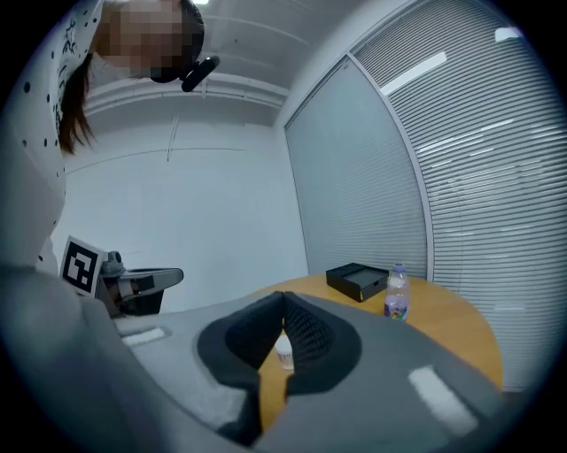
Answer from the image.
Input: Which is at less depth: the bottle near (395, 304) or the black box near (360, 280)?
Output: the bottle
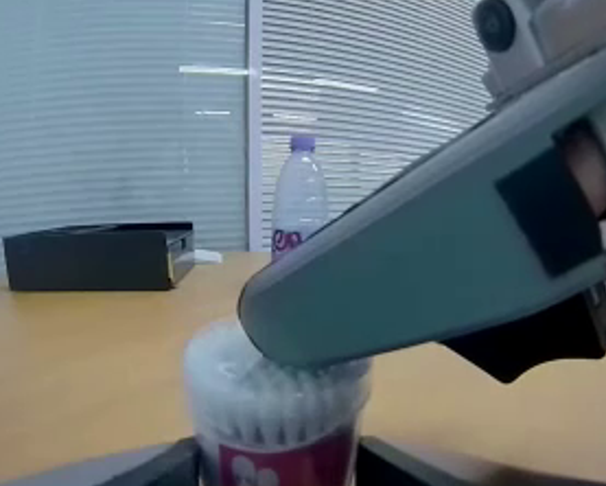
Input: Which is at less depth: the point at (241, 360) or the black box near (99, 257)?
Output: the point at (241, 360)
